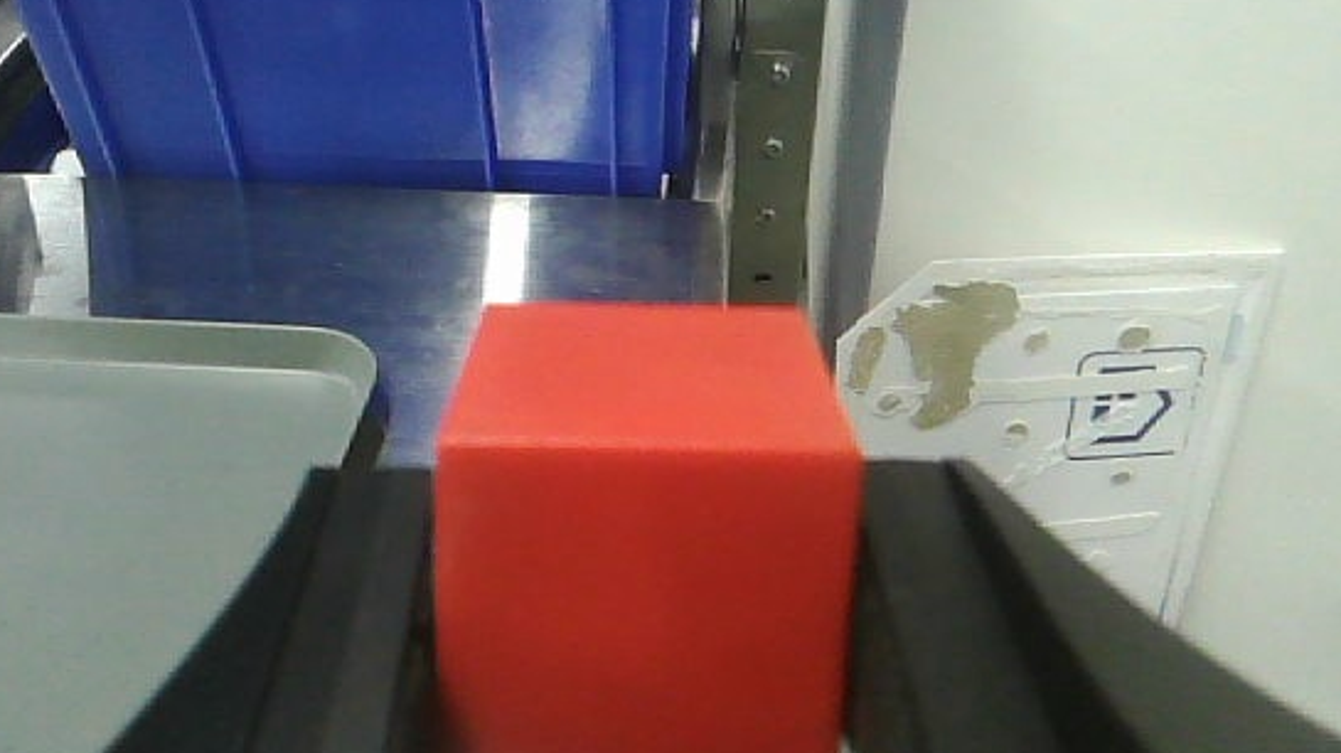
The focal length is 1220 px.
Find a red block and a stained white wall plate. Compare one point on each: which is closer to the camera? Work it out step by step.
Red block: pixel (645, 545), depth ≈ 9.8 cm
Stained white wall plate: pixel (1069, 380), depth ≈ 88.6 cm
Depths: 9.8 < 88.6
Closer to the camera: red block
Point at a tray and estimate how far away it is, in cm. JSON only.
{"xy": [72, 503], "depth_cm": 42.2}
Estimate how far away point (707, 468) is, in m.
0.097
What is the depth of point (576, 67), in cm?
58.7
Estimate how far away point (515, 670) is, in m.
0.100
